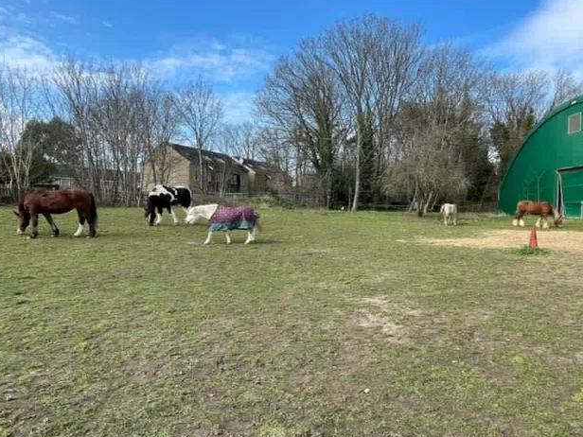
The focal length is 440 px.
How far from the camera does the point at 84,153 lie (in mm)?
31643

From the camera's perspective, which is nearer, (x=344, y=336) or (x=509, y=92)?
(x=344, y=336)

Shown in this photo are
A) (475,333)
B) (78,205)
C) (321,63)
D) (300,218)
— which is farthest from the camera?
(321,63)

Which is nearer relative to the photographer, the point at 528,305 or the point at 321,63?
the point at 528,305

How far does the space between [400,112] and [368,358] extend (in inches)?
1409

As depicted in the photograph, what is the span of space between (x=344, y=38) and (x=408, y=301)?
3565 centimetres

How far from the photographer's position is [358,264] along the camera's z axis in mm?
7827

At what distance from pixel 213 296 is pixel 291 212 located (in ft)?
71.2

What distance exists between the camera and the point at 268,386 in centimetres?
280

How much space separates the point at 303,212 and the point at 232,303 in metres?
23.0

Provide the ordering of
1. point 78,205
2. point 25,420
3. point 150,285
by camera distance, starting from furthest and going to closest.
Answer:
1. point 78,205
2. point 150,285
3. point 25,420

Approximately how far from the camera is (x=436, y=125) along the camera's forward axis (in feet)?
105

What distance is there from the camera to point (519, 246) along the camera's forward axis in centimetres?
1101

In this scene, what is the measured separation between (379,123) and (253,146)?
1361cm

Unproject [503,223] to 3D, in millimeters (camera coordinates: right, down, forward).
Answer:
(10927, 263, 21795)

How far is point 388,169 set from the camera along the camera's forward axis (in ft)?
95.3

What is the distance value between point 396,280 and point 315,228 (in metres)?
9.53

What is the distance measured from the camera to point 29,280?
239 inches

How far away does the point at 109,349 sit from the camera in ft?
11.4

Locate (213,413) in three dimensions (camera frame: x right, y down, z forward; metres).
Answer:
(-0.43, 1.09, 2.46)

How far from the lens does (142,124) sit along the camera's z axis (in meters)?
32.6

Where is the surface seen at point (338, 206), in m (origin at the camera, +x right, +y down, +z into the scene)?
(4.18, -1.03, 38.43)

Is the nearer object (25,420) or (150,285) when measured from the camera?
(25,420)
